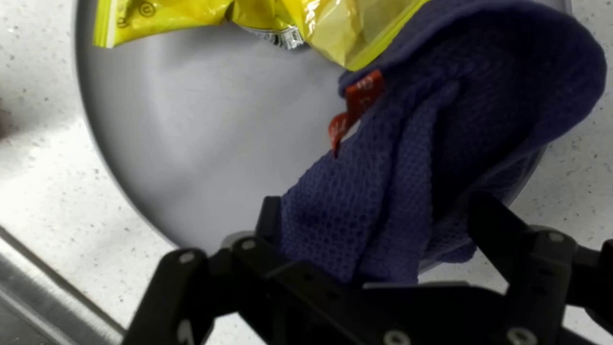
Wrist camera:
1. camera to pixel (96, 234) distance pls
Close to 9.0 inches.
2. Estimate the camera's range to pixel (222, 163).
Maybe 8.4 inches.
3. Tell me the distance between the camera and pixel (130, 196).
Close to 8.1 inches.
